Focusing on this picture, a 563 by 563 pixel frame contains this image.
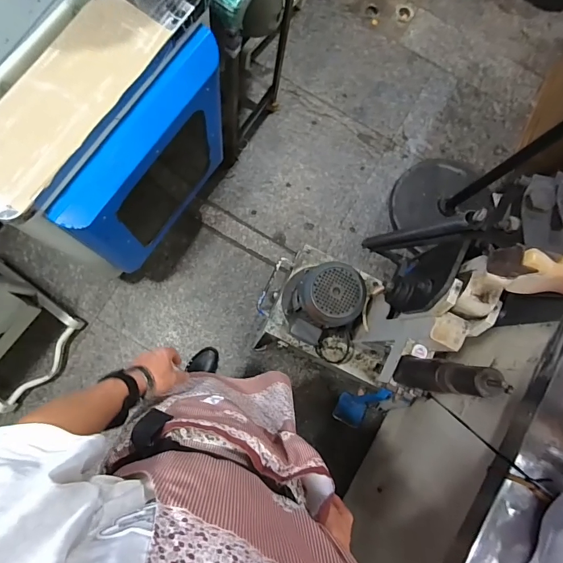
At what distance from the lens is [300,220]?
1470 mm

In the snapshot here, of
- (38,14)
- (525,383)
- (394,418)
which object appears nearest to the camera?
(38,14)

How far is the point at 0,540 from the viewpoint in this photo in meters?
0.188

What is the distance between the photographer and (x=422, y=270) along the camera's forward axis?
2.647 feet

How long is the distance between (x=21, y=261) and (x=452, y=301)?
1.367 metres

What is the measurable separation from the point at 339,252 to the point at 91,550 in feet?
4.379

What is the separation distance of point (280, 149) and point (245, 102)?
0.222 meters

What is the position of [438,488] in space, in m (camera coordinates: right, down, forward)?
(0.372, 0.502, 0.934)

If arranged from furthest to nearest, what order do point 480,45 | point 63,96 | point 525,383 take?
1. point 480,45
2. point 525,383
3. point 63,96

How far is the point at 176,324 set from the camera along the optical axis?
1.342 meters

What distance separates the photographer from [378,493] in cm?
113.0

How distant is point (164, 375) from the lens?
58.5 centimetres

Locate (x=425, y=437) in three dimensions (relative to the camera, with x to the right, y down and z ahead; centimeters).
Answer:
(40.4, 44.9, 111.5)

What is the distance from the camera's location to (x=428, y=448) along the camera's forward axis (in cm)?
107.0

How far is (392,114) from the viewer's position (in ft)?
5.211

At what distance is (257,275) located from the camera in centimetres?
140.9

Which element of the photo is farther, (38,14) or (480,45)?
(480,45)

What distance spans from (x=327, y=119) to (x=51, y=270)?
1.189 metres

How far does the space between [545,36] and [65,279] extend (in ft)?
7.003

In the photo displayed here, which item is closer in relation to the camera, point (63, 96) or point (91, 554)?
point (91, 554)

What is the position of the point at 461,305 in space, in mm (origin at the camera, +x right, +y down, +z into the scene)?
(306, 44, 692)

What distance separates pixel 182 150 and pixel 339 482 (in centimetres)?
129.4

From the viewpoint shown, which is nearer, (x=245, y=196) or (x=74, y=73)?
(x=74, y=73)
